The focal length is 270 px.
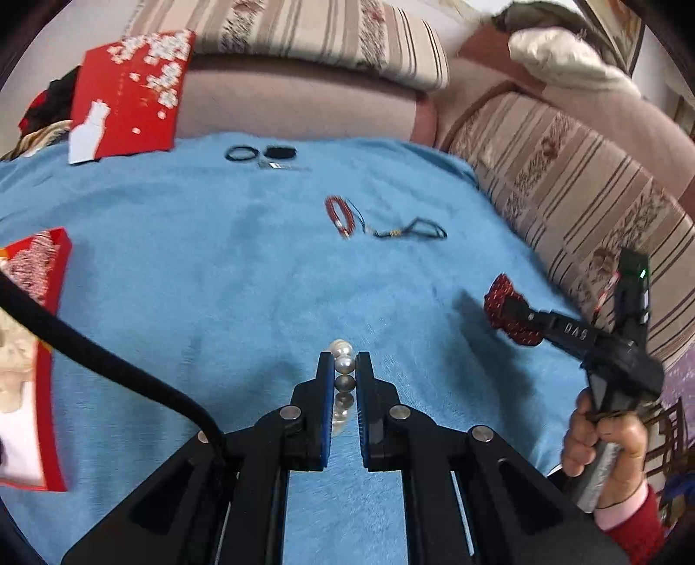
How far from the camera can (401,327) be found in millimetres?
250

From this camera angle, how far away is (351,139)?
0.534 m

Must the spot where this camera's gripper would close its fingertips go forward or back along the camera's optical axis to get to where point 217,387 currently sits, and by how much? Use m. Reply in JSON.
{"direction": "forward", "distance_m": 0.036}

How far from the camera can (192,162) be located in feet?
1.050

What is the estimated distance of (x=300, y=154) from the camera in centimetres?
42.0

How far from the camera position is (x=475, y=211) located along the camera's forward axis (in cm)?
46.7

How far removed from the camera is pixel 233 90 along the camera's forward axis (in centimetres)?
37.5

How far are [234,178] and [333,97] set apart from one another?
32.0 centimetres

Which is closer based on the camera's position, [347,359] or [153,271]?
[347,359]

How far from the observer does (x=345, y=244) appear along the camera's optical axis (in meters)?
0.302

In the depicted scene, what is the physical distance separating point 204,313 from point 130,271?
0.096m

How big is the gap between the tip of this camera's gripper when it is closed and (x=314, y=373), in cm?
7.7

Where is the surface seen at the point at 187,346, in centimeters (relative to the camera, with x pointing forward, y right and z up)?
(17.6, -12.1, -4.2)

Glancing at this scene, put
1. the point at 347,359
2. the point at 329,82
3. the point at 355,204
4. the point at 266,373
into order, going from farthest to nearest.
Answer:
the point at 329,82, the point at 355,204, the point at 266,373, the point at 347,359

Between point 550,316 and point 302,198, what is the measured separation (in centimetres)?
30.9

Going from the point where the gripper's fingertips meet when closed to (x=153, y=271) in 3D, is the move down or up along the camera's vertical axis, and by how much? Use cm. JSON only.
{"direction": "up", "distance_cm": 5.3}

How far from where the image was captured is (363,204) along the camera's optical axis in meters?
0.358

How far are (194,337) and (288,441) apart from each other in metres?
0.151

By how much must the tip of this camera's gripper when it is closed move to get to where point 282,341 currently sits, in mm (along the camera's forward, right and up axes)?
(76, -50, -5)

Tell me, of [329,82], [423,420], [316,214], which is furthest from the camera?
[329,82]

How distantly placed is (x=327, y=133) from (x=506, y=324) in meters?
0.512

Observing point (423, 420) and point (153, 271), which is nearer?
point (423, 420)

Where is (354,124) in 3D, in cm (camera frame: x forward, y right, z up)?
(51.2, 1.9, 37.2)

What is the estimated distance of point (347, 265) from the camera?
282 mm

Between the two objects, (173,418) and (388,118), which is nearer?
(173,418)

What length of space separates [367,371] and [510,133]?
25.94 inches

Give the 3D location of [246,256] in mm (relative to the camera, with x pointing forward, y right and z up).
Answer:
(246, -97, 34)
